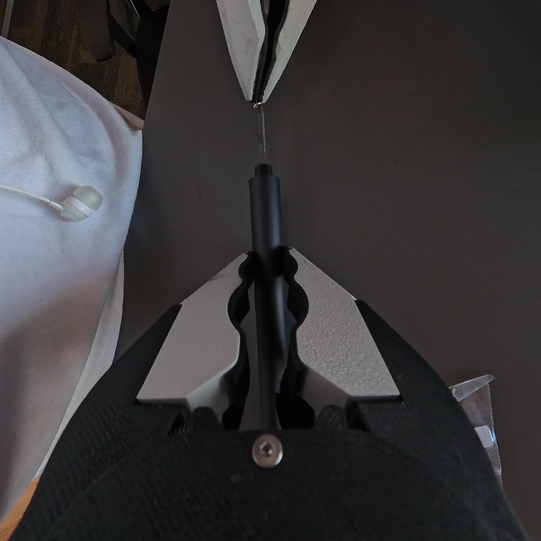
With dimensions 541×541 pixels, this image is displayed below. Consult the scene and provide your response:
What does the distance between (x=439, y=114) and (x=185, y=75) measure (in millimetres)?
161

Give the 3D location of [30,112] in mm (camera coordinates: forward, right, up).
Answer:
(131, -123, 80)

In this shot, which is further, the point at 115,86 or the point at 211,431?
the point at 115,86

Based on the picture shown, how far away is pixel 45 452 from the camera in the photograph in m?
0.136

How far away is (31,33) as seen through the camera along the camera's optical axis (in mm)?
1586

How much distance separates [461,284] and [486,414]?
0.069 m

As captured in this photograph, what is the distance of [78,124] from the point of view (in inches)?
6.00

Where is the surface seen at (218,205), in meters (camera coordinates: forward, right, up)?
(0.165, -0.034, 0.042)

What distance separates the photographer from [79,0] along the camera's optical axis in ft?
2.452

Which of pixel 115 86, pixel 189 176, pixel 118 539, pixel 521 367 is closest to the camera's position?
pixel 118 539

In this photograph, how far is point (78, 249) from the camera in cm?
14.7

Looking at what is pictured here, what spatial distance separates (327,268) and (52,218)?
0.150 metres

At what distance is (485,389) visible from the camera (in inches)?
5.15

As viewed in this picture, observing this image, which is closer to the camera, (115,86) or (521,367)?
(521,367)

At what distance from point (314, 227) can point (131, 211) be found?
11.9cm

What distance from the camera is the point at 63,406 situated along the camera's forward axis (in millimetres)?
141

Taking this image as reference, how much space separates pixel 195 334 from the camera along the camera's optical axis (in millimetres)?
81

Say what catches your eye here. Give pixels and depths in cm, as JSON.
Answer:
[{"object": "white earbud", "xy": [79, 202], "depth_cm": 12.9}, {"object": "slim black screwdriver", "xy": [265, 235], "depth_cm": 13.2}, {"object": "screw", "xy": [257, 105], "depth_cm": 14.1}]
